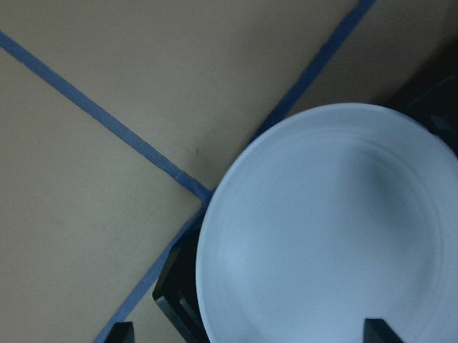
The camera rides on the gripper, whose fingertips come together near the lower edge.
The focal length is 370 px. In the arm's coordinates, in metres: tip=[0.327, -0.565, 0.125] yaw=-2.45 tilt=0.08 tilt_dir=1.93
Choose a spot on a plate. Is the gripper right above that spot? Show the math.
Plate: pixel (337, 225)
Going straight down, the gripper lands at: (240, 256)
Gap right in the image ≈ 0.068 m
Gap up in the image ≈ 0.015 m
Image right, in the arm's axes = (cos(yaw), sin(yaw)) = (cos(-2.45), sin(-2.45)) = (-0.770, -0.638)
Image up, in the arm's axes = (-sin(yaw), cos(yaw)) = (0.638, -0.770)
Move = gap right * image right + gap up * image up = 0.068 * (-0.770, -0.638) + 0.015 * (0.638, -0.770) = (-0.043, -0.055) m
Goal = tip + move = (0.327, -0.565) + (-0.043, -0.055) = (0.284, -0.620) m
Distance to move = sqrt((-0.043)^2 + (-0.055)^2) = 0.070 m
Lined up (within 0.02 m)? 0.070 >= 0.02, so no
